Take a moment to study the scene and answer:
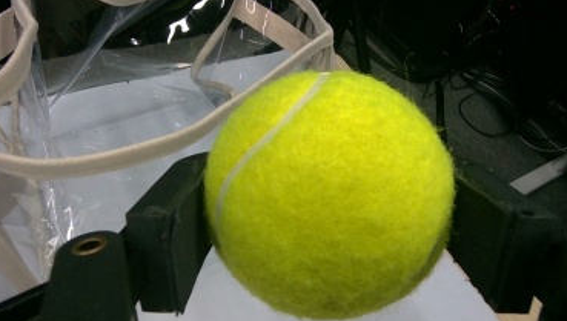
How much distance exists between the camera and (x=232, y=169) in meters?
0.074

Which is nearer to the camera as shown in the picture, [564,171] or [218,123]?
[218,123]

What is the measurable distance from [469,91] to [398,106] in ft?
5.898

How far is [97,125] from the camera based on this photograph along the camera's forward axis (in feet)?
1.273

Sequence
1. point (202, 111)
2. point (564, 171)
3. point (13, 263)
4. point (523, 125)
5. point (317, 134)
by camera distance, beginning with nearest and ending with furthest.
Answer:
point (317, 134) → point (13, 263) → point (202, 111) → point (564, 171) → point (523, 125)

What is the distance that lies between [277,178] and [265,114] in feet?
0.050

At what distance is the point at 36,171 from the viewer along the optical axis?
0.125 metres

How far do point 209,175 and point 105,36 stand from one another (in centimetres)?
25.3

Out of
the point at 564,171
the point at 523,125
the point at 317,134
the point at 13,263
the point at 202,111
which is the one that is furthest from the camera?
the point at 523,125

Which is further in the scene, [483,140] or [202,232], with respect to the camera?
[483,140]

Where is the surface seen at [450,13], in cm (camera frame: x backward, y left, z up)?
(-133.0, -68.8, 60.6)

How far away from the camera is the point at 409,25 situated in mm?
1482

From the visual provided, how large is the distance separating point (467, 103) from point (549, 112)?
43.5 cm

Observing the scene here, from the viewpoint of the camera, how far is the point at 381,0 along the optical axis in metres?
1.331

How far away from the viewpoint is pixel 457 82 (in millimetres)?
1629

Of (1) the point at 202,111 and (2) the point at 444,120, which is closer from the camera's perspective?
(1) the point at 202,111

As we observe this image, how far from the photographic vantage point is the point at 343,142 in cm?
6.9

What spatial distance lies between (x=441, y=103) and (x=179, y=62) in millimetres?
1415

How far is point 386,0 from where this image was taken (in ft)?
4.471

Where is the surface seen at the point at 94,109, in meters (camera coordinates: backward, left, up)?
(-0.399, 0.223, 0.060)

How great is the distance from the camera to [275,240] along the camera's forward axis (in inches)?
2.79

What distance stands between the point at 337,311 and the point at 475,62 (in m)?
1.954

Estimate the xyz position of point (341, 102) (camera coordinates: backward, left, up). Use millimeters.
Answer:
(-72, -13, 13)
